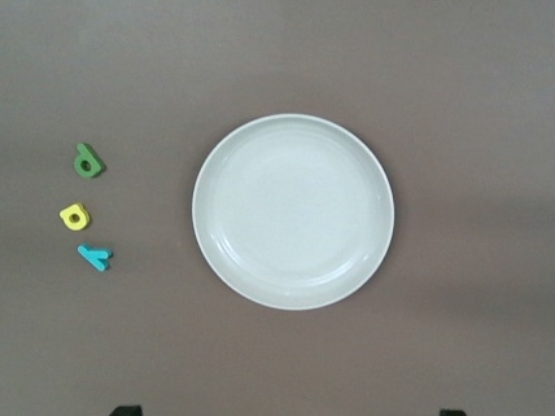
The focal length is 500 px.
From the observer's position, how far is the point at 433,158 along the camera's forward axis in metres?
0.487

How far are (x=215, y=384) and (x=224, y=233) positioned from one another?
0.617 ft

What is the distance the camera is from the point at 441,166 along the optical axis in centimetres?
48.8

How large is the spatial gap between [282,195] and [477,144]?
200 millimetres

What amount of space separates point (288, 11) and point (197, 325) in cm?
34.3

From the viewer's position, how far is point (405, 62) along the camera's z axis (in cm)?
47.0

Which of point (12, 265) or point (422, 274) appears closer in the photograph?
point (422, 274)

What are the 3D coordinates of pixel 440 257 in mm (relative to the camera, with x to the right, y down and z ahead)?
(170, 51, 509)

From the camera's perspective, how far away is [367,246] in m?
0.504

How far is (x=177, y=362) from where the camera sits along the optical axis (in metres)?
0.583

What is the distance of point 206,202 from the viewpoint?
1.687ft

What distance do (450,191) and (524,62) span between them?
0.137 meters

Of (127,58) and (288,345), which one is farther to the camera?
(288,345)

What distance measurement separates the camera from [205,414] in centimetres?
59.6

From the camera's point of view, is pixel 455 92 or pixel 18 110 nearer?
pixel 455 92

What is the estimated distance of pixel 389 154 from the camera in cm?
49.2

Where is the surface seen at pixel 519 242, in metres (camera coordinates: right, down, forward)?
(0.249, 0.036, 0.494)

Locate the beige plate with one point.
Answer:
[293, 211]
